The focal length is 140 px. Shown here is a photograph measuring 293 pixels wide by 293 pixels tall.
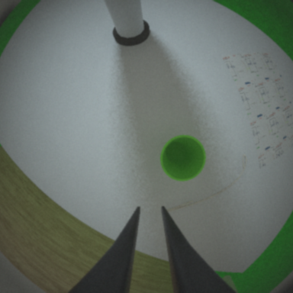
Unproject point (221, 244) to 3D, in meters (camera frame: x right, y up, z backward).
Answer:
(0.213, -0.281, -0.287)

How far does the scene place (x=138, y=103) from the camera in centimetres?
27.7

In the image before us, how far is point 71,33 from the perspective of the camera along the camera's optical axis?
273mm

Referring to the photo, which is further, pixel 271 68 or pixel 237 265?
pixel 237 265

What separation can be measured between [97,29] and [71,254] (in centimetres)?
73.9

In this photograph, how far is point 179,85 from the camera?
0.879 feet

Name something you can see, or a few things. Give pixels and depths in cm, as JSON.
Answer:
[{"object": "cup", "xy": [182, 158], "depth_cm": 27.4}]

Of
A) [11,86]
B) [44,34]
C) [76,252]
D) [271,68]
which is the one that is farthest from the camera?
[76,252]

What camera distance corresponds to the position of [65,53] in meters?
0.28

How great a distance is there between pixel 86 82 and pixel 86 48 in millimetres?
106

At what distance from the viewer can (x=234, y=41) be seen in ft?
0.80

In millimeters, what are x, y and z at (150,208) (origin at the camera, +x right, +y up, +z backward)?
(9, -140, -291)

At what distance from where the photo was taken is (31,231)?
12.87 inches

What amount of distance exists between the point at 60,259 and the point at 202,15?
89.2 centimetres

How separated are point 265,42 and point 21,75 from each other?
813mm

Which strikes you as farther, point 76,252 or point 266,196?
point 76,252

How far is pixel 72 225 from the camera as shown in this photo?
1.625 ft

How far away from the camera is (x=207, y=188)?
10.99 inches
